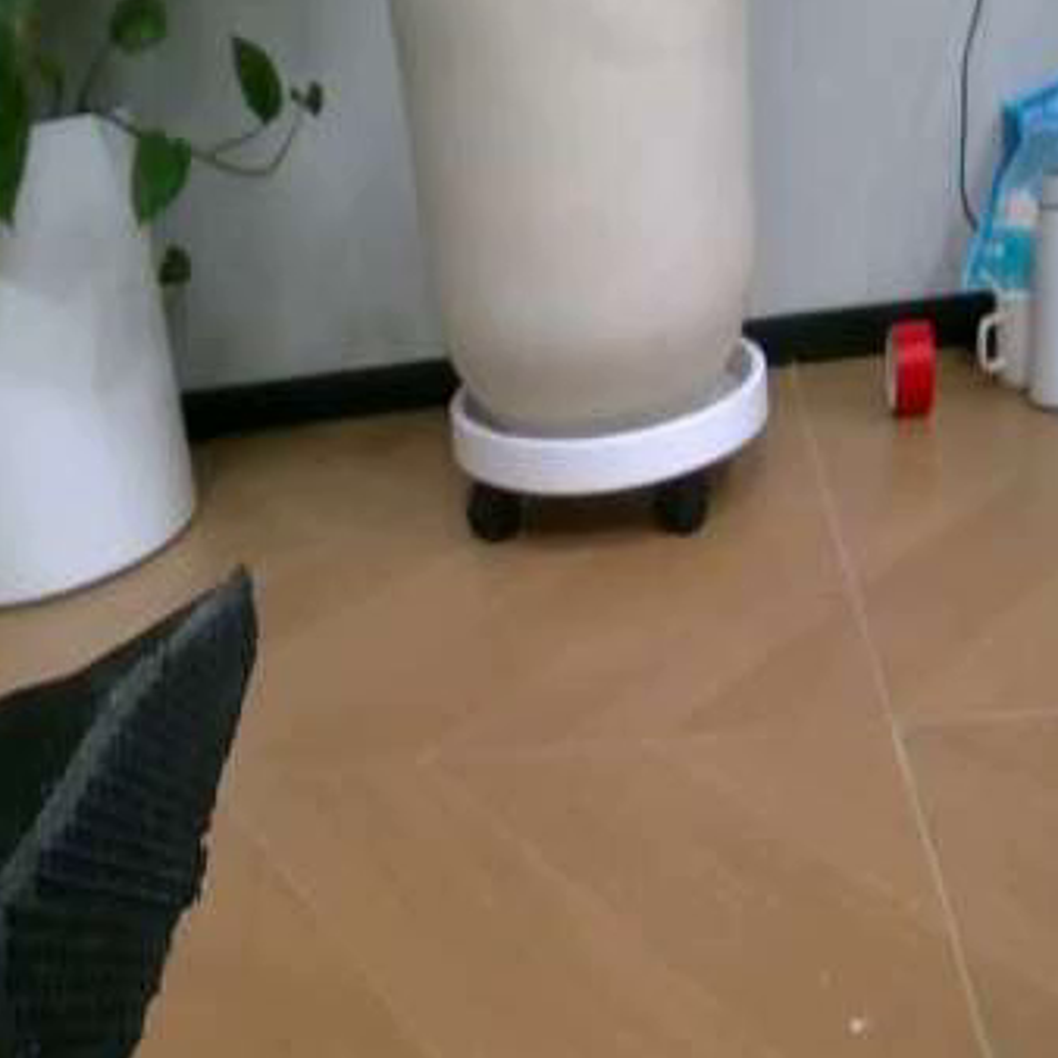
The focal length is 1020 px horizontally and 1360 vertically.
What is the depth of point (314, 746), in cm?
93.7
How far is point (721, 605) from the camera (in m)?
1.040
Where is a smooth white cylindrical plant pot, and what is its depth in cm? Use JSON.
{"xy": [568, 26], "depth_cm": 98.1}
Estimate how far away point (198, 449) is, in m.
1.692
